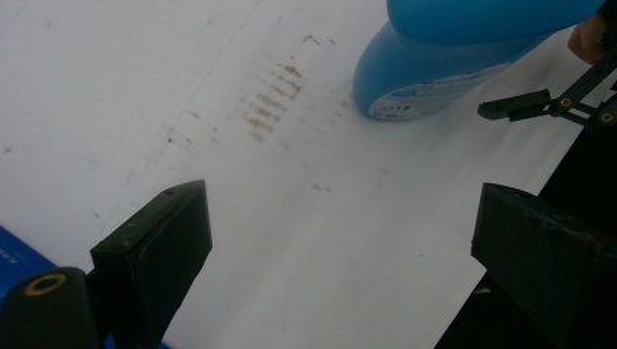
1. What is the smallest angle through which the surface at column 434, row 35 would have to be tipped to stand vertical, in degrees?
29 deg
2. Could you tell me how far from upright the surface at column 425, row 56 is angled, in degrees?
4 deg
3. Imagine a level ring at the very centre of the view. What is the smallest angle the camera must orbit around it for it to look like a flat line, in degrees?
88 deg
